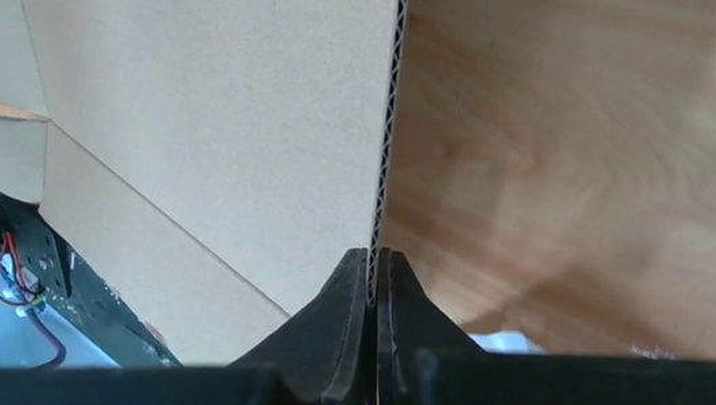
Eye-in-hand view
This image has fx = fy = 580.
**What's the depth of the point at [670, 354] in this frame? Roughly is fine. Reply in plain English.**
Approximately 17 cm.

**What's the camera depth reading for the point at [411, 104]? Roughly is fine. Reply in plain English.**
Around 19 cm.

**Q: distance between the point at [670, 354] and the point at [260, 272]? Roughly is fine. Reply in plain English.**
Somewhere around 16 cm.

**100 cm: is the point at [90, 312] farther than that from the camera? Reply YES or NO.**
NO

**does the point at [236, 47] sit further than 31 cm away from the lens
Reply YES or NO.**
NO

